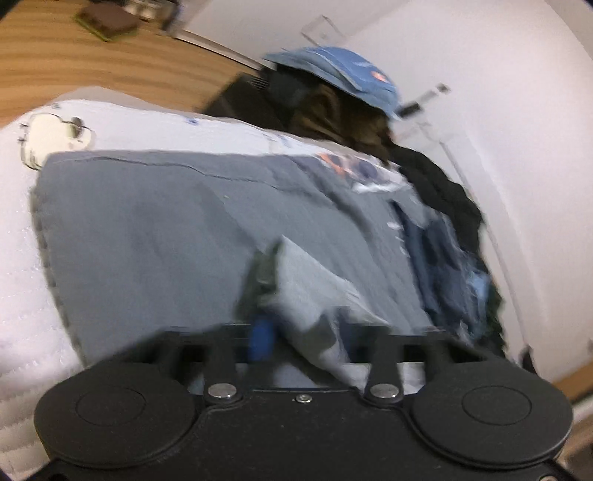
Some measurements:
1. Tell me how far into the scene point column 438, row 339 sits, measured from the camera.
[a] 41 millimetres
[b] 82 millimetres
[b] 82 millimetres
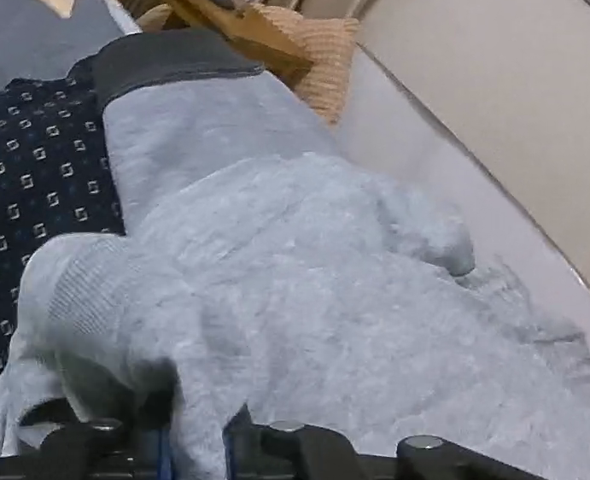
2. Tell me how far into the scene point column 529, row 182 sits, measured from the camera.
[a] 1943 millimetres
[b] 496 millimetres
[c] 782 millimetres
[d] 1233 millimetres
[d] 1233 millimetres
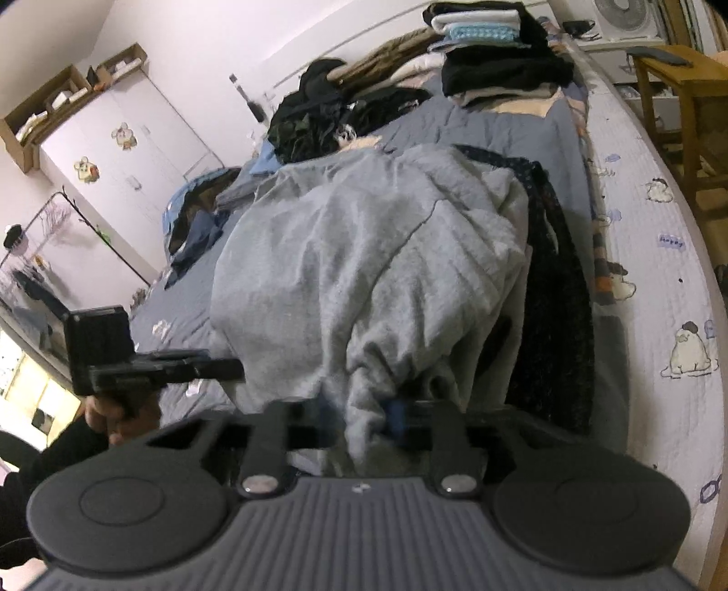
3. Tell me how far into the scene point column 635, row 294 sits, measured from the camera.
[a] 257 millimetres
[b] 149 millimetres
[a] 257 millimetres
